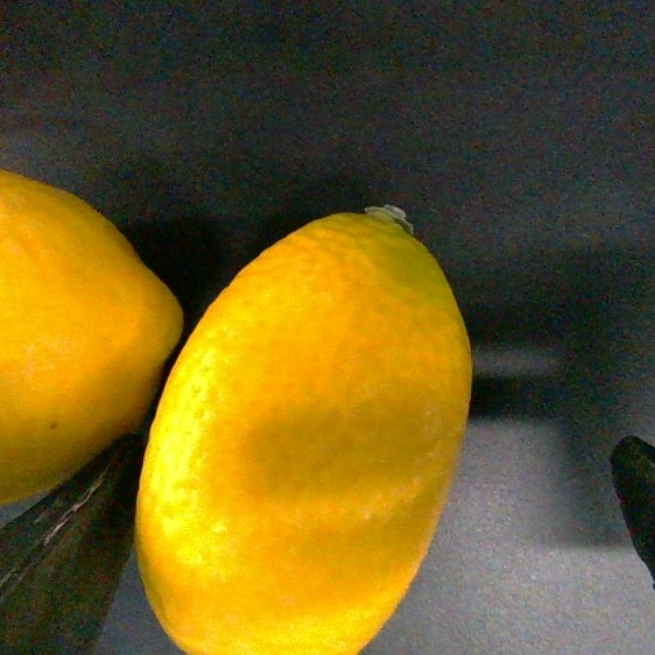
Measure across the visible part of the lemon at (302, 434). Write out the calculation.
Physical span ≈ 4.6 cm
Edges: (165, 389), (450, 484)
Span in the image = √((450 − 165)² + (484 − 389)²) = 300 px
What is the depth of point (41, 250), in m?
0.08
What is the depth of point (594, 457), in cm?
12.6
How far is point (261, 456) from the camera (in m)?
0.07
